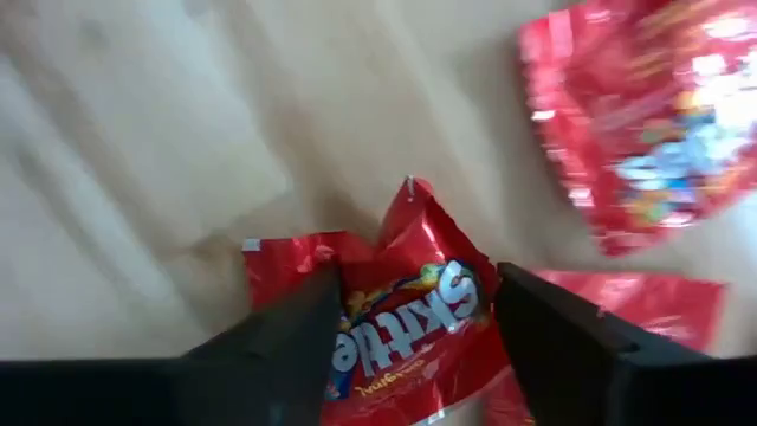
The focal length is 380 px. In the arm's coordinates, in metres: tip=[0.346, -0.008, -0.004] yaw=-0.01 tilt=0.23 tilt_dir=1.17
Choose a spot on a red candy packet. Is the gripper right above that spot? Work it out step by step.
Red candy packet: pixel (402, 314)
Spot straight below the gripper: (423, 278)
Offset right in the picture ≈ -0.008 m
Offset up in the picture ≈ -0.004 m
Picture right, in the arm's axes = (cos(yaw), sin(yaw)) = (cos(-0.01), sin(-0.01)) = (1.000, -0.010)
Picture up, in the arm's axes = (-sin(yaw), cos(yaw)) = (0.010, 1.000)
Move = offset right × picture right + offset up × picture up = -0.008 × (1.000, -0.010) + (-0.004) × (0.010, 1.000) = (-0.008, -0.004) m
Target = tip + move = (0.346, -0.008) + (-0.008, -0.004) = (0.338, -0.012) m
Length of the move = √((-0.008)² + (-0.004)²) = 0.009 m
Lined up (within 0.02 m)? 0.009 < 0.02, so yes
